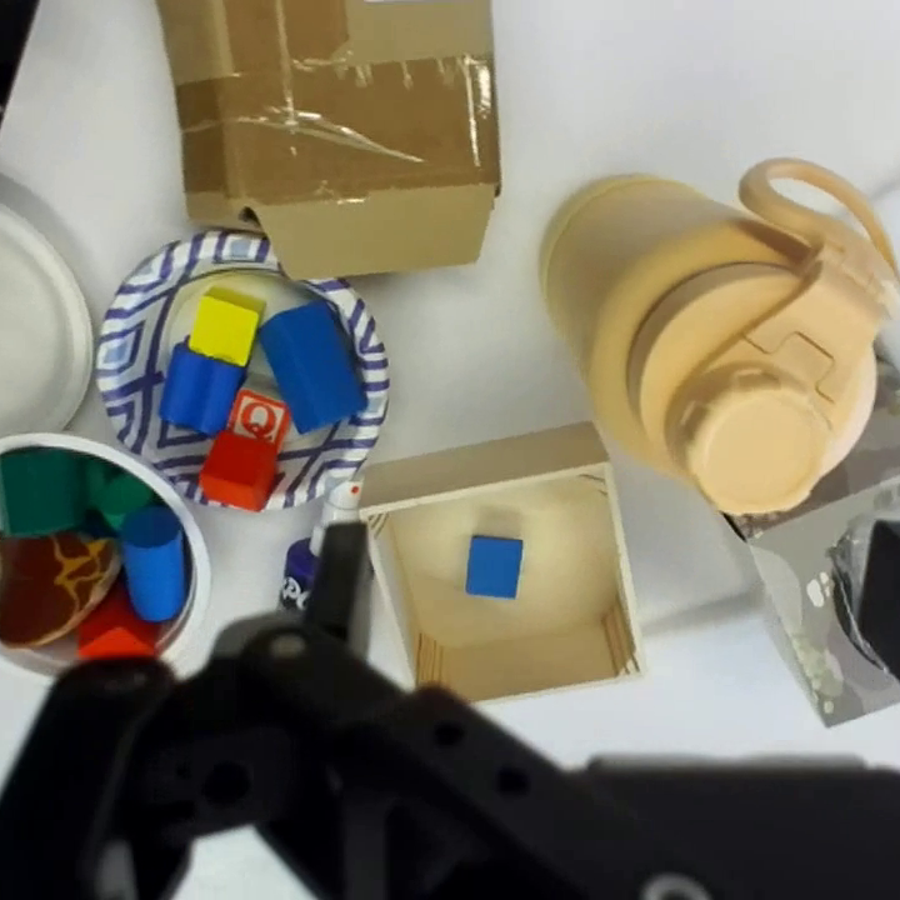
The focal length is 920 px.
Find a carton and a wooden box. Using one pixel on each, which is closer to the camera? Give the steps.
Carton: at (336, 89), depth ~ 39.9 cm
Wooden box: at (548, 623), depth ~ 54.3 cm
Depths: 39.9 < 54.3
Answer: carton
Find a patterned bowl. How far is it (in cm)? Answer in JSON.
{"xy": [225, 258], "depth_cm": 44.9}
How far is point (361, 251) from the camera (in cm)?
43.2
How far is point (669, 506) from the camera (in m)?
0.525
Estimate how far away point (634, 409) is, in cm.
31.2
